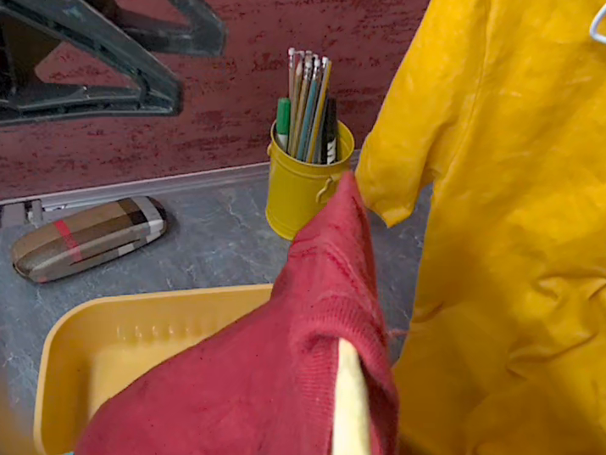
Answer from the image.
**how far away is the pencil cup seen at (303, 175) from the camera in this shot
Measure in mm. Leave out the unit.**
631

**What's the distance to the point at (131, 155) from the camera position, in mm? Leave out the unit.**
773

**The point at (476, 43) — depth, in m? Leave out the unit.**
0.389

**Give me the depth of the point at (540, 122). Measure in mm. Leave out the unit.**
413

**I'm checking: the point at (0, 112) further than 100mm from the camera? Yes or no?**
Yes.

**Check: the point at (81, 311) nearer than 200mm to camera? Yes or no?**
No.

